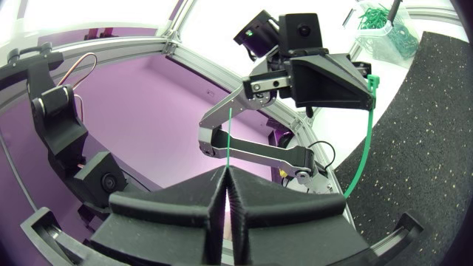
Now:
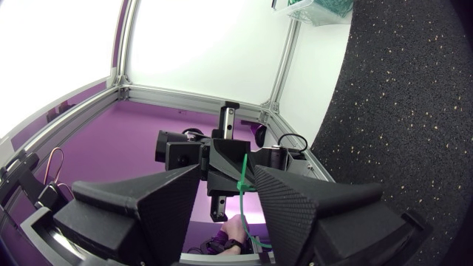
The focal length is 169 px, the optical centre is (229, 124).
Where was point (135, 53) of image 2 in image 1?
[196, 15]
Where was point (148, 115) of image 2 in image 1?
[177, 84]
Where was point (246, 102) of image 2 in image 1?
[284, 103]
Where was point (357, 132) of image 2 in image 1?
[386, 168]
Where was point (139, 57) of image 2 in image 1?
[198, 20]
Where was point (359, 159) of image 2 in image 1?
[380, 195]
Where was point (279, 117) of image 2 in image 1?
[311, 130]
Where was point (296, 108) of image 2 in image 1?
[331, 128]
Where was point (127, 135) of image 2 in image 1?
[149, 94]
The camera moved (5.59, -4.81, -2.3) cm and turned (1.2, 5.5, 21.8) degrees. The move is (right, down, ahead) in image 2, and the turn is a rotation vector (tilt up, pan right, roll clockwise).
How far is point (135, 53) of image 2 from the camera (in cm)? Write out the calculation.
Same point in image 1: (196, 15)
Lens distortion: too large to triangulate
Depth by eye ~ 64.5 cm
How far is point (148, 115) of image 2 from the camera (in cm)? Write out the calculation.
Same point in image 1: (177, 84)
Lens distortion: too large to triangulate
Depth by eye ~ 272.7 cm
